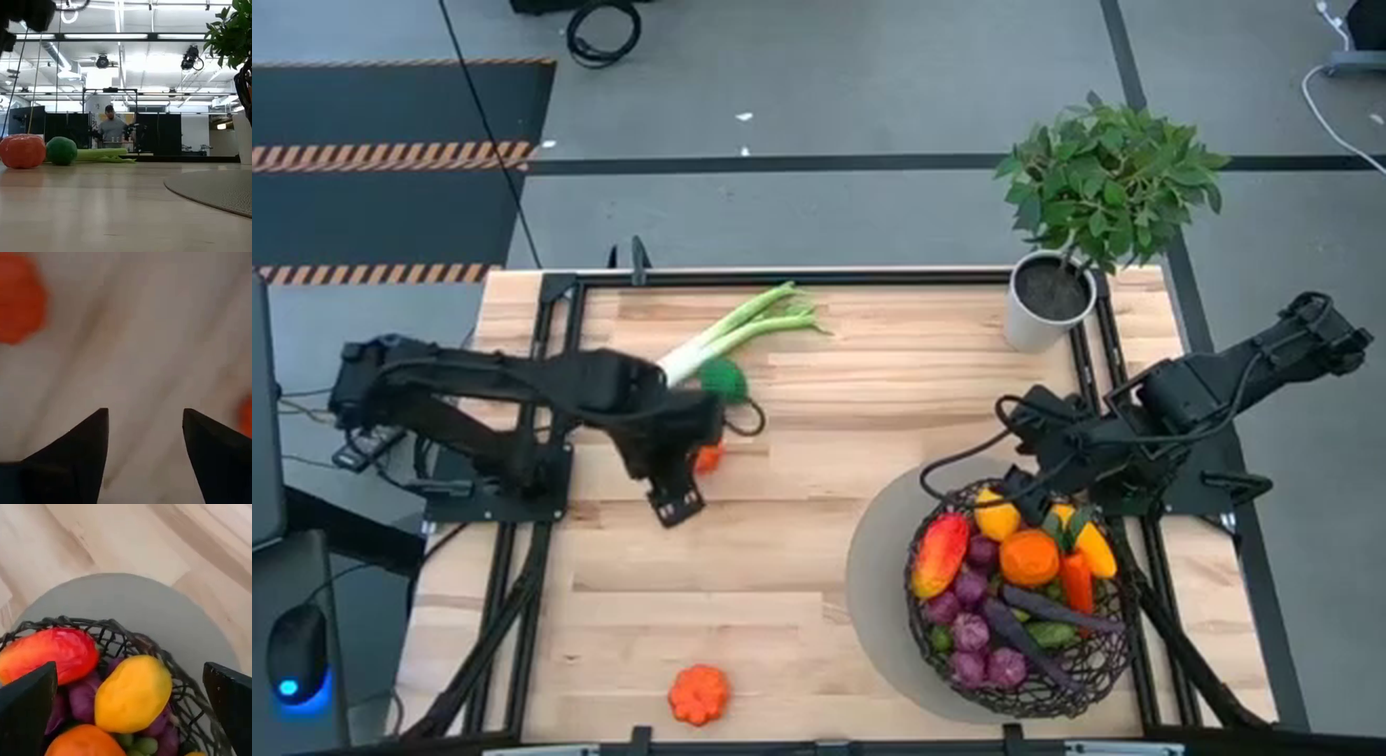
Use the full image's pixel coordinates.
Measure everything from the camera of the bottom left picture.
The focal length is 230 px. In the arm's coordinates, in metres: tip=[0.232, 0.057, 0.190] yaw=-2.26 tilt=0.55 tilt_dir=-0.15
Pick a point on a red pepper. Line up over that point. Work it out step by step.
Red pepper: pixel (47, 655)
Spot straight below the gripper: (156, 664)
Gap right in the image ≈ -0.097 m
Gap up in the image ≈ 0.007 m
Image right, in the arm's axes = (cos(yaw), sin(yaw)) = (cos(-2.26), sin(-2.26)) = (-0.636, -0.772)
Image up, in the arm's axes = (-sin(yaw), cos(yaw)) = (0.772, -0.636)
Move = gap right * image right + gap up * image up = -0.097 * (-0.636, -0.772) + 0.007 * (0.772, -0.636) = (0.067, 0.070) m
Goal = tip + move = (0.232, 0.057) + (0.067, 0.070) = (0.299, 0.127) m
Distance to move = sqrt(0.067^2 + 0.070^2) = 0.097 m
Already lined up (within 0.02 m)? 0.097 >= 0.02, so no
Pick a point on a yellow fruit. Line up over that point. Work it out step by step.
Yellow fruit: pixel (131, 692)
Spot straight below the gripper: (156, 664)
Gap right in the image ≈ -0.019 m
Gap up in the image ≈ -0.022 m
Image right, in the arm's axes = (cos(yaw), sin(yaw)) = (cos(-2.26), sin(-2.26)) = (-0.636, -0.772)
Image up, in the arm's axes = (-sin(yaw), cos(yaw)) = (0.772, -0.636)
Move = gap right * image right + gap up * image up = -0.019 * (-0.636, -0.772) + (-0.022) * (0.772, -0.636) = (-0.005, 0.029) m
Goal = tip + move = (0.232, 0.057) + (-0.005, 0.029) = (0.227, 0.086) m
Distance to move = sqrt((-0.005)^2 + 0.029^2) = 0.029 m
Already lined up (within 0.02 m)? 0.029 >= 0.02, so no
